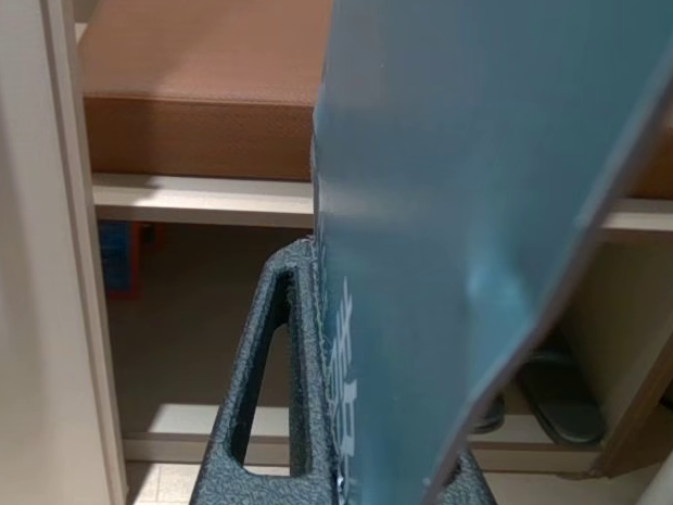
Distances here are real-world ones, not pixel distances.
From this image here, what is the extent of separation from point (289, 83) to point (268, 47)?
0.296 feet

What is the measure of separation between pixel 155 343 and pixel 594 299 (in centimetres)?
63.8

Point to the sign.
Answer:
(477, 182)

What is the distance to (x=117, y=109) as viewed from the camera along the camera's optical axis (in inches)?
27.29

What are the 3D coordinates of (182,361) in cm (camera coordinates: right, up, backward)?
(-23.3, -16.3, -102.8)

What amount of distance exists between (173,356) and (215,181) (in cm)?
38.6

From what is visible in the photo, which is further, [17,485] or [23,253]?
[17,485]

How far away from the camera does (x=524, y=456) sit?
99.3 cm

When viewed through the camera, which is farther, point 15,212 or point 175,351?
point 175,351

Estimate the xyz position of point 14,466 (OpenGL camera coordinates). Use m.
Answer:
(-0.377, -0.250, -0.765)

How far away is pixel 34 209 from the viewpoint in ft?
1.901

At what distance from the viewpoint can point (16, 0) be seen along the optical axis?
1.587 feet

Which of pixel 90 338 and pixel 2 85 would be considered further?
pixel 90 338

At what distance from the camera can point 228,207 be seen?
0.716 m

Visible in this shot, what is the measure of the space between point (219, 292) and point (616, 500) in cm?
66.3

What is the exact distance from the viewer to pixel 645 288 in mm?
911

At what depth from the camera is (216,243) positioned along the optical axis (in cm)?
124.5

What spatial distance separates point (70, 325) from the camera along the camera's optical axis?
2.159ft
